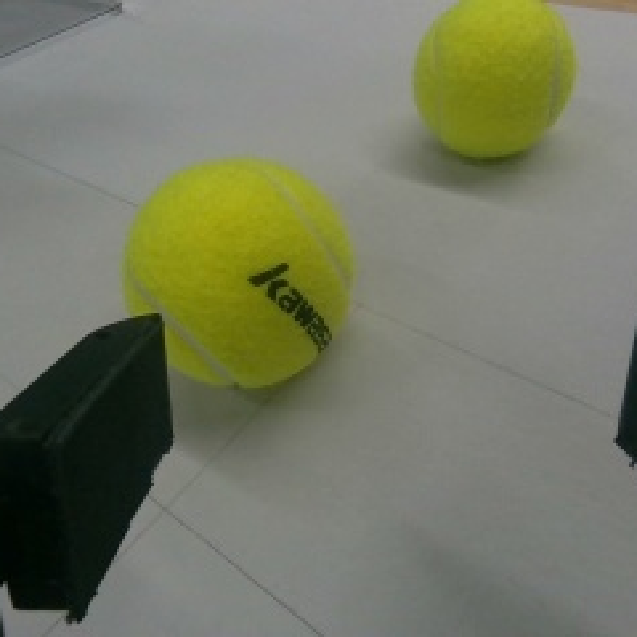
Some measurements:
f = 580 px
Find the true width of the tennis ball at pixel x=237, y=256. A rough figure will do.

6 centimeters

